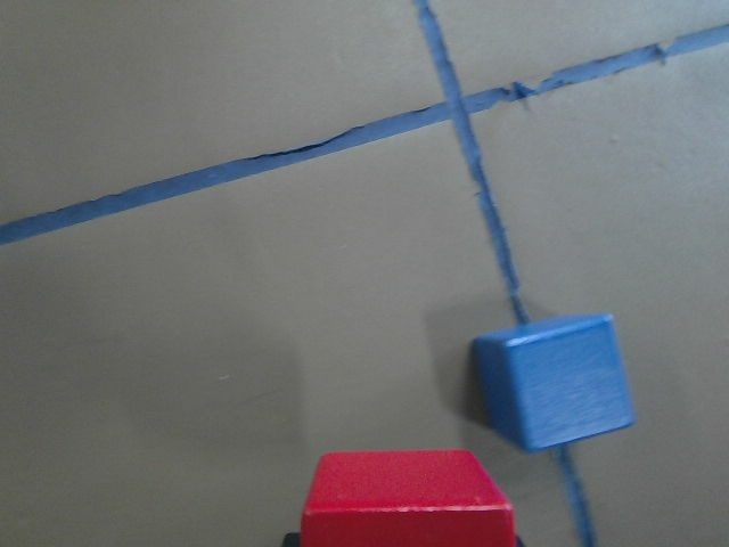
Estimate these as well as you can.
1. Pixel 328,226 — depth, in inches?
Estimated at 10.9 inches.
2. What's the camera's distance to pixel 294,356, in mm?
Roughly 269 millimeters from the viewpoint.
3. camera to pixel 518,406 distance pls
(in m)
0.226 meters, roughly.
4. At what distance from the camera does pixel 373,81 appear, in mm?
The depth is 285 millimeters.
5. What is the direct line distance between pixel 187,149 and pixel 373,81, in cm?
The distance is about 10.4 centimeters.
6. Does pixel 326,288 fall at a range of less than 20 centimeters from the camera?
No.
